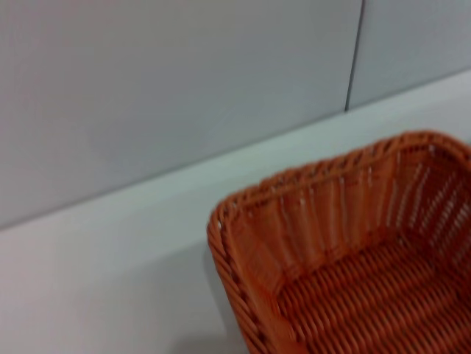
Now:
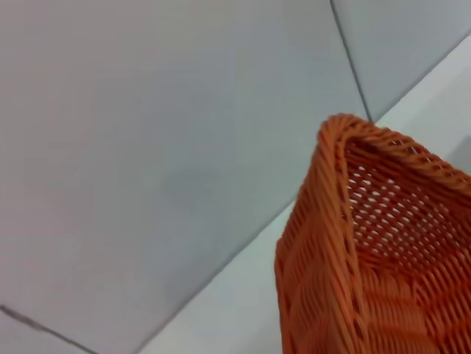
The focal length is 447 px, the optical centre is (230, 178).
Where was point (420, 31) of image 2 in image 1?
[430, 46]
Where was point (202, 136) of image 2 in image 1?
[179, 32]
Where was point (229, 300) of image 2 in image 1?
[131, 231]
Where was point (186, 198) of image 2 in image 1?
[132, 96]
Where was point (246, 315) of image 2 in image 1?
[142, 251]
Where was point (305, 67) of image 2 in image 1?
[313, 17]
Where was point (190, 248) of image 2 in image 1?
[113, 157]
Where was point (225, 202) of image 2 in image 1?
[171, 124]
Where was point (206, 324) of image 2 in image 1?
[95, 245]
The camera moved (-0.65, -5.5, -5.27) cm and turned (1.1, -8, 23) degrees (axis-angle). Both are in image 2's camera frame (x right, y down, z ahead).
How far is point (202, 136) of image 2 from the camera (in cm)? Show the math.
Same point in image 1: (179, 32)
Lens distortion: small
Without the rotation = (179, 32) rotated by (-1.1, 8, -23) degrees = (190, 62)
Parallax in y = 62 - 136 = -74 px
Pixels from centre = 62 - 178 = -116 px
Depth = (focal length × move down - pixels from centre × move ahead) / parallax = (447 × (-5.5) - (-116) × (-5.27)) / (-74) = (-2458.5 - 611.32) / (-74) = -3069.82 / (-74) = 41.5 cm
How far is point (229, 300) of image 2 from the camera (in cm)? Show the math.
Same point in image 1: (131, 231)
Lens distortion: small
Without the rotation = (131, 231) rotated by (-1.1, 8, -23) degrees = (223, 260)
Parallax in y = 260 - 300 = -40 px
Pixels from centre = 260 - 178 = 82 px
Depth = (focal length × move down - pixels from centre × move ahead) / parallax = (447 × (-5.5) - 82 × (-5.27)) / (-40) = (-2458.5 - (-432.14)) / (-40) = -2026.36 / (-40) = 50.7 cm
